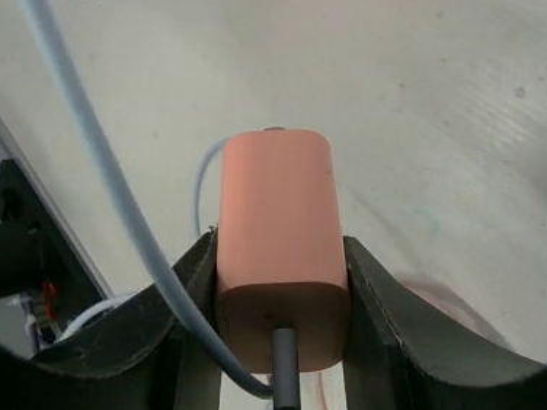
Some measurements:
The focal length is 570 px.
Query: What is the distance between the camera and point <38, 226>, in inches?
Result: 19.6
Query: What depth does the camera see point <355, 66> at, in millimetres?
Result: 236
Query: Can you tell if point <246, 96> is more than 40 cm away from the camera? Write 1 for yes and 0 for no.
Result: 0
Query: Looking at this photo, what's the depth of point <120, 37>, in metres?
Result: 0.372
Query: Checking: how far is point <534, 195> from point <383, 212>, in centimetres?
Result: 6.5
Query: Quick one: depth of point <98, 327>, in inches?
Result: 3.5
